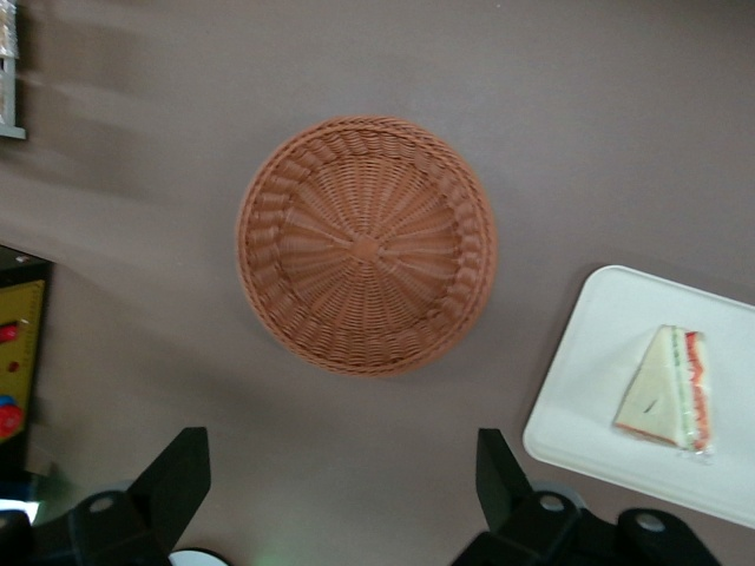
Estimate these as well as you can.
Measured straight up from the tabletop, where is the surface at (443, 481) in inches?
About 0.0 in.
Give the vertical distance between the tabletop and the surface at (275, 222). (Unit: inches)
About 0.8 in.
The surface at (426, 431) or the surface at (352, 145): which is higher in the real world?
The surface at (352, 145).
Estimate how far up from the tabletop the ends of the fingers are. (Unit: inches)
About 16.2 in.
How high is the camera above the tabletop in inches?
About 22.0 in.
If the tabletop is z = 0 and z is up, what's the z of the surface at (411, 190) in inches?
About 0.6 in.
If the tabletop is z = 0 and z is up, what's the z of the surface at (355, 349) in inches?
About 1.3 in.
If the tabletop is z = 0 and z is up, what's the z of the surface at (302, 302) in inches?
About 0.6 in.
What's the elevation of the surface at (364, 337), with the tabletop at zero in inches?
About 0.8 in.
